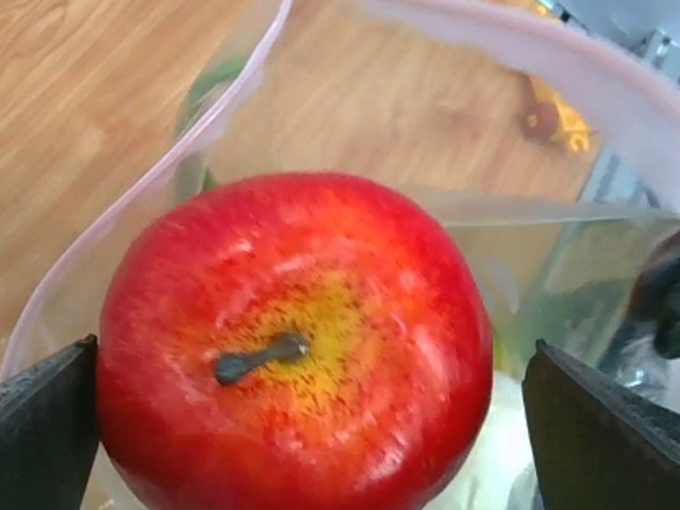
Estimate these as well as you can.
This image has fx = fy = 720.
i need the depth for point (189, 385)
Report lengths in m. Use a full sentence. Point (189, 385) appears at a camera distance of 0.114 m.
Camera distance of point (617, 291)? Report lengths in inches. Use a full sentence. Point (617, 291) sits 5.4 in from the camera.
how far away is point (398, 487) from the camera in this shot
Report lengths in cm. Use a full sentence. Measured from the camera, point (398, 487) is 11.4 cm away.
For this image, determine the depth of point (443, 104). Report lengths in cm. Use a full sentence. The estimated depth of point (443, 104) from the camera is 54.2 cm.
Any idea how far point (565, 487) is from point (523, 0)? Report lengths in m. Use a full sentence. Measured in 3D, the distance from point (565, 487) to point (523, 0) is 0.563 m.
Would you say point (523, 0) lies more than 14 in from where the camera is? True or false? true
